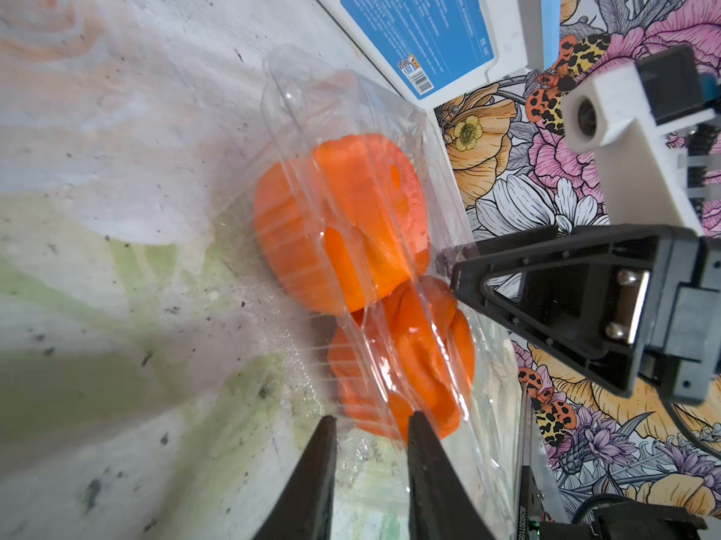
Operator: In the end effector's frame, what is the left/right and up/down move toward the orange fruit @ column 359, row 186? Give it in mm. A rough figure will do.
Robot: left 6; up 62
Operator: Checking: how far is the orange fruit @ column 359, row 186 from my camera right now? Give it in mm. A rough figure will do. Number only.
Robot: 108
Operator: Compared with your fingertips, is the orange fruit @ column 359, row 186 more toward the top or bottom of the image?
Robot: top
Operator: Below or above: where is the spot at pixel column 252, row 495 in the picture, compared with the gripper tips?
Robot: below
